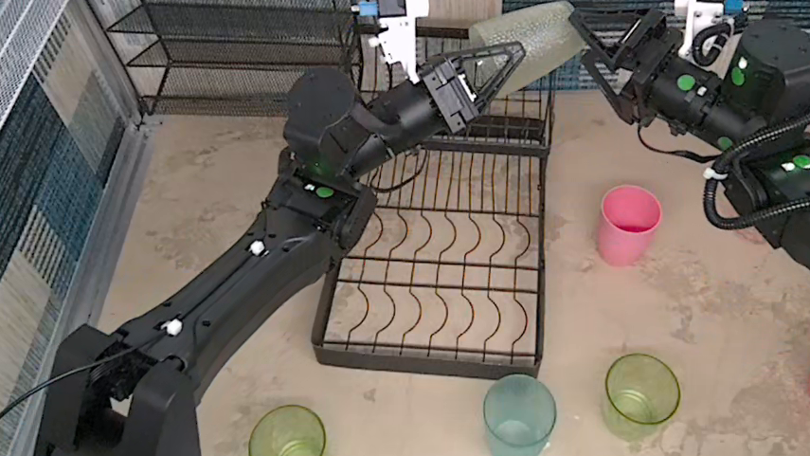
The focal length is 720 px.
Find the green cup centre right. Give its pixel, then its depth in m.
(642, 391), 0.897 m
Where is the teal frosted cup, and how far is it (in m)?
(521, 416), 0.862 m
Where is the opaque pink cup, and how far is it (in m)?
(626, 228), 0.943 m
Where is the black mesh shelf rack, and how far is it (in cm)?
(216, 7), 112.8 cm
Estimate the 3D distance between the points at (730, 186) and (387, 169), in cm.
60.5
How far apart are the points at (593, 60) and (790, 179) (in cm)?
25.3
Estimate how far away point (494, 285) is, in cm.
98.4
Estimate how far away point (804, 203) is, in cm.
55.6
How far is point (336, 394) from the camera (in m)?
0.907
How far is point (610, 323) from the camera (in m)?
0.964
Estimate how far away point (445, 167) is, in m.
1.126
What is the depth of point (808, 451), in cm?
86.0
